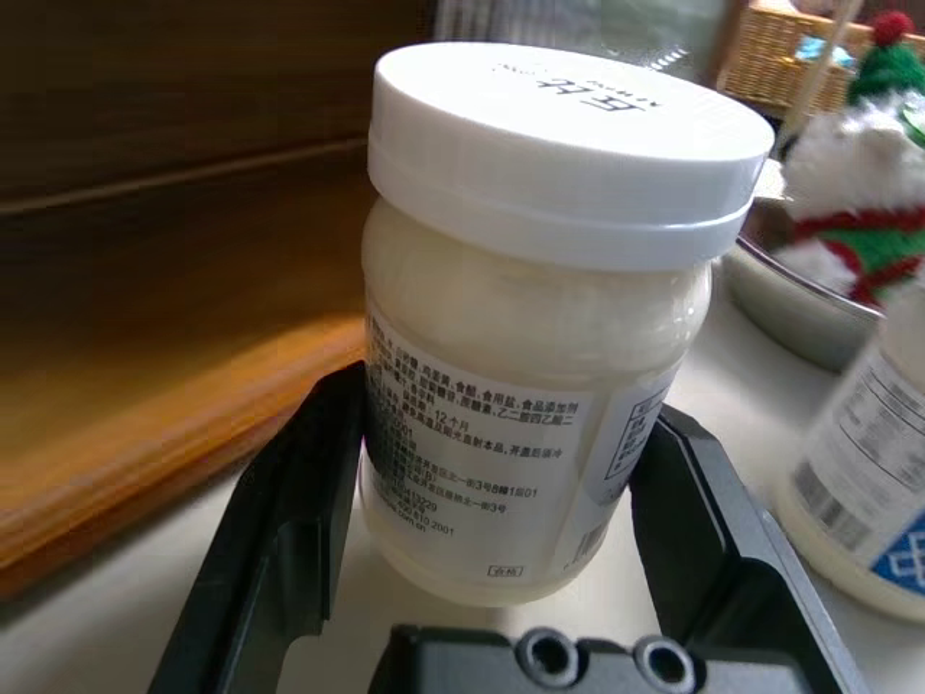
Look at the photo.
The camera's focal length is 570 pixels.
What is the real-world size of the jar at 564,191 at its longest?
Around 3.8 inches
